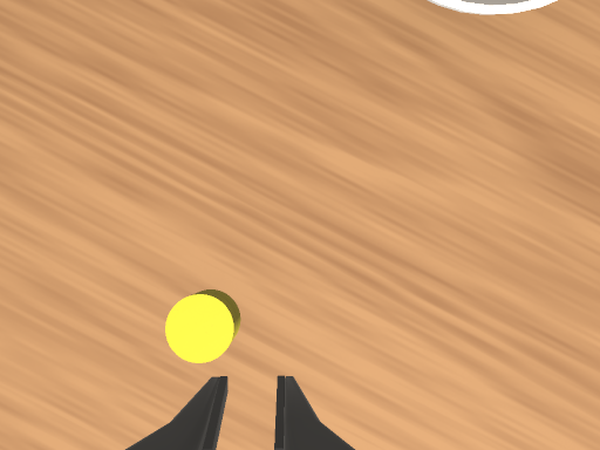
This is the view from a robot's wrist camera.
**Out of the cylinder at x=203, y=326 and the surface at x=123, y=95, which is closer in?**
cylinder at x=203, y=326

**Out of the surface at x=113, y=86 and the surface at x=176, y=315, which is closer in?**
surface at x=176, y=315

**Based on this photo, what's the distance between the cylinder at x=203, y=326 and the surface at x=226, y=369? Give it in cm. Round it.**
3

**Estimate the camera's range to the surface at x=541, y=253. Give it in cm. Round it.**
17

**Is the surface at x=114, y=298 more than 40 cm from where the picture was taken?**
no

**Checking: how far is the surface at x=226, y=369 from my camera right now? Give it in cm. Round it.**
17

